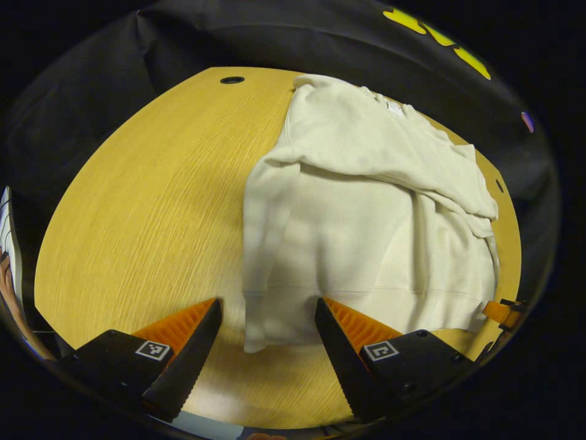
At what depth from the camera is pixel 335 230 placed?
0.563 ft

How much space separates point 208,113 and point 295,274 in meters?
0.299

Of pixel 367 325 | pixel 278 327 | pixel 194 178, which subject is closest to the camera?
pixel 367 325

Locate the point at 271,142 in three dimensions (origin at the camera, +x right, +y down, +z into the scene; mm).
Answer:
(-26, -111, 228)

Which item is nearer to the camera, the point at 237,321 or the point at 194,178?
the point at 237,321

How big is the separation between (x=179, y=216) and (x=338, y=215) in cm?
15.5

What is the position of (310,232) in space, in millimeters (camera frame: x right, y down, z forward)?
(15, 12, 170)

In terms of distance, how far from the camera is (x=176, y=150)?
0.692 ft

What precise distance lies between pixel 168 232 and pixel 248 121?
20.7 cm

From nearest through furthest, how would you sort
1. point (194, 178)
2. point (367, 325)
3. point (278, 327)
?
point (367, 325), point (278, 327), point (194, 178)

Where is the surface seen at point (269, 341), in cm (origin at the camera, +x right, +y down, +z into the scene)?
(-1.7, 11.6, 13.4)

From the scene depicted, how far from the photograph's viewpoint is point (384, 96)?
380 mm

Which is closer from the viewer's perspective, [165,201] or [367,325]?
[367,325]

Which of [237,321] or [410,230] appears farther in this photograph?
[410,230]

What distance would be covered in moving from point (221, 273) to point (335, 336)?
11.0 centimetres

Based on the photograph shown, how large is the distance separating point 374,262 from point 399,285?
0.047 metres

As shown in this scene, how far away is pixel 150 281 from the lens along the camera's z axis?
0.138 meters

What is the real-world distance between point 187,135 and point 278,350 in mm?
314

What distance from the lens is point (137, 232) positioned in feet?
0.509

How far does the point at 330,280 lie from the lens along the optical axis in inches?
6.13

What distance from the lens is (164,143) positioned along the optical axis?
0.708ft

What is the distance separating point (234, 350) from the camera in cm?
12.7

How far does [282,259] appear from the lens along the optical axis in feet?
0.525
